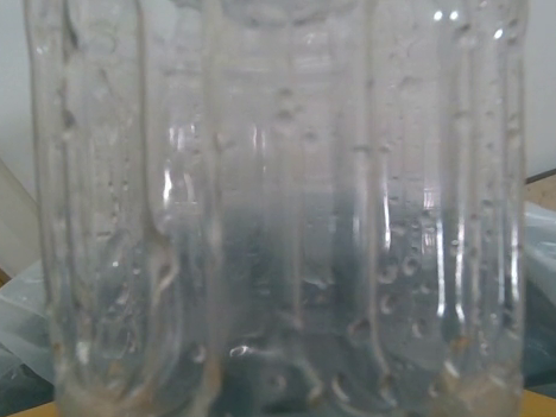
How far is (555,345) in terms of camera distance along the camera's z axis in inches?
5.09

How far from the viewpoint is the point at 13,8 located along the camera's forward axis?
0.270m

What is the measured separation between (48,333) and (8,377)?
0.052 feet

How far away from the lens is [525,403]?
0.072m

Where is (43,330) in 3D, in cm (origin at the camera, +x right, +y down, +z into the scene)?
(-7.3, 3.8, 14.3)

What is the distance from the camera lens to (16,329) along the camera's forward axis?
14.0 cm

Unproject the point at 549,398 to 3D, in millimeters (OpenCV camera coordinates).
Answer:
(45, 31, 74)

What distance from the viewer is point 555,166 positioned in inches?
19.83

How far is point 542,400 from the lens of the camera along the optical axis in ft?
0.241

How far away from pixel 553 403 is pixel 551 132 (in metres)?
0.468

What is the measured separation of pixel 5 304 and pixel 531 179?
508 mm

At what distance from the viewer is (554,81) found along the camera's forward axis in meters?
0.417

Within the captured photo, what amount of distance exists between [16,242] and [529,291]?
387mm

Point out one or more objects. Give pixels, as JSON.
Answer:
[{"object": "clear bottle", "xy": [277, 216]}]

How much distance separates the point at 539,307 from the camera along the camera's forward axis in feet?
0.409
